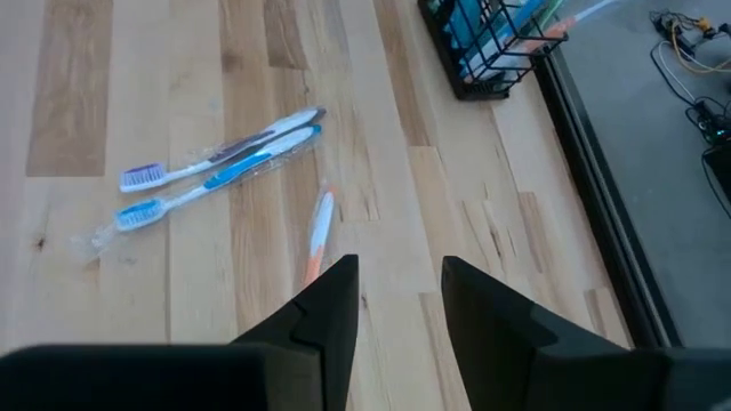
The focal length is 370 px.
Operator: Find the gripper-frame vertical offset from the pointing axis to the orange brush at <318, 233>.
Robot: Down: 3.0 in.
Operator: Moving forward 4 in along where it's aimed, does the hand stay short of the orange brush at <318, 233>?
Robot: Yes.
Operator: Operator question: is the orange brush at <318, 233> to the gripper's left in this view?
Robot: Yes.
